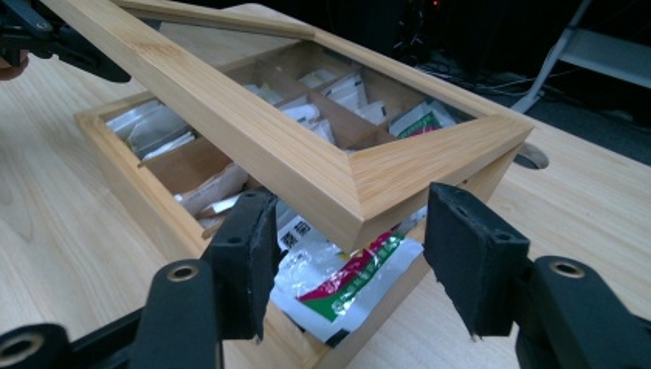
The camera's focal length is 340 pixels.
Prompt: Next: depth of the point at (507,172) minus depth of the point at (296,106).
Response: Roughly 2.8 inches

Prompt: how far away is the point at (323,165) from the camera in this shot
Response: Roughly 3.9 inches

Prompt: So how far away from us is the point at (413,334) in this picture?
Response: Roughly 8.5 inches

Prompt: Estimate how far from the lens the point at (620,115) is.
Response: Roughly 68.4 inches

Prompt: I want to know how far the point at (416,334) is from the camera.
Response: Roughly 8.5 inches

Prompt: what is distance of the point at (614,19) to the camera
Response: Roughly 61.1 inches

